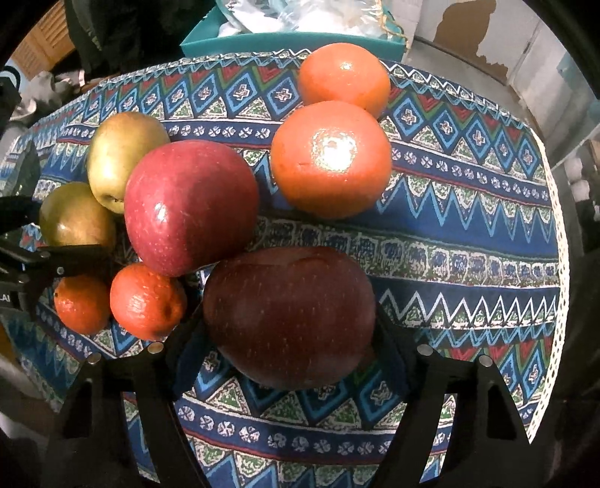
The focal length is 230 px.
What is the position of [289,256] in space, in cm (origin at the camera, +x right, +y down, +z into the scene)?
(0.0, 0.5, 9.3)

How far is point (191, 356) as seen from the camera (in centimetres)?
7.6

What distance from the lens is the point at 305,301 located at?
7.7 cm

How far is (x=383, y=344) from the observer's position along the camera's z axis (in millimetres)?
82

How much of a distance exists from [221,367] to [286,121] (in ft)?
0.480

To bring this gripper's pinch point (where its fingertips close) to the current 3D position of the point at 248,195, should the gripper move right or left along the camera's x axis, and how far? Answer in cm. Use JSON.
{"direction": "left", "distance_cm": 2.0}

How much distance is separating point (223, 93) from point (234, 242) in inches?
5.96

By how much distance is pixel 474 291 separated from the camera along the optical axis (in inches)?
4.69

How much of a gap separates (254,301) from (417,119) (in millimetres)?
189

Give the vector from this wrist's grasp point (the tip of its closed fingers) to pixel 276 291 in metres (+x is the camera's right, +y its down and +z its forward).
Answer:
(-0.006, -0.020, -0.050)

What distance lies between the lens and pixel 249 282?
0.084m

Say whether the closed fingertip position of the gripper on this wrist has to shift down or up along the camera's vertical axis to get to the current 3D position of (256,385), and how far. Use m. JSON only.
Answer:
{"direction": "down", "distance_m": 0.048}

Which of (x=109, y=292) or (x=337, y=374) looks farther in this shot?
(x=109, y=292)

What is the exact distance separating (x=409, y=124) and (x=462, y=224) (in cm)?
9.2

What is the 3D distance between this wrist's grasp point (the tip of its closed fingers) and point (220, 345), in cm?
5.3

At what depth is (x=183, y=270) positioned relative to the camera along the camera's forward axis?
0.094 metres

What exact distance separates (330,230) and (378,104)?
87 mm

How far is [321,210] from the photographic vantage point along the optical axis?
119 millimetres

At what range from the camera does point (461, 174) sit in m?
0.143

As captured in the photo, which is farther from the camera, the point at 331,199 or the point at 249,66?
the point at 249,66

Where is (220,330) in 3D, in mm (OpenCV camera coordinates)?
(-27, 34, 84)

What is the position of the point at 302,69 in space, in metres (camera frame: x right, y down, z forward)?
(0.008, -0.115, 0.122)

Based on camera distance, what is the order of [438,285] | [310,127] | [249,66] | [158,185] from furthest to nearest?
[249,66] > [438,285] > [310,127] > [158,185]

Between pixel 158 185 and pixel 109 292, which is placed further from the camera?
pixel 109 292

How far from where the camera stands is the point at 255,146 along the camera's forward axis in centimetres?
16.3

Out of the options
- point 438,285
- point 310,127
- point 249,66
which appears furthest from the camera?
point 249,66

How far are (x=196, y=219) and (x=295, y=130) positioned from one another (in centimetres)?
6.5
